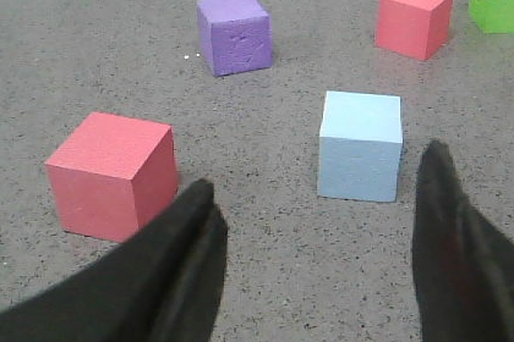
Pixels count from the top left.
The true width of the red cube at (114,171) is 9.3 cm.
The distance between the camera and the red cube at (114,171) comes out to 38.2 cm.
